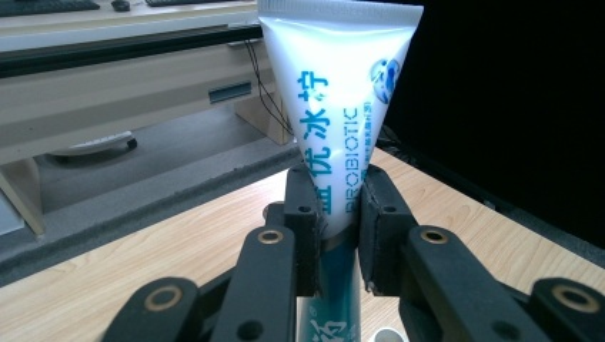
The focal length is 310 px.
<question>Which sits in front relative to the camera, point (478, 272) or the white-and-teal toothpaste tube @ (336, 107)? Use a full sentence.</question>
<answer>Point (478, 272) and the white-and-teal toothpaste tube @ (336, 107) differ in depth, and the closer of them is point (478, 272).</answer>
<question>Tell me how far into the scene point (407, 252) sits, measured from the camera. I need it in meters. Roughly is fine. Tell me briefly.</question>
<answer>Measured from the camera, point (407, 252) is 0.07 meters away.</answer>
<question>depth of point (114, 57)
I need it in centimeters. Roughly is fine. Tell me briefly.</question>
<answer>Point (114, 57) lies at roughly 84 centimeters from the camera.</answer>
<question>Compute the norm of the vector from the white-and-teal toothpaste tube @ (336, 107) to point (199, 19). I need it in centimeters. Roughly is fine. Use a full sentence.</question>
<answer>The real-world distance between the white-and-teal toothpaste tube @ (336, 107) and point (199, 19) is approximately 110 centimeters.</answer>
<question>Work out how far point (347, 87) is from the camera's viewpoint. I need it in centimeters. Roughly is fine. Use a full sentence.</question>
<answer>The estimated depth of point (347, 87) from the camera is 8 centimeters.</answer>
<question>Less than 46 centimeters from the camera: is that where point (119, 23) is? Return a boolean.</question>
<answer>False</answer>
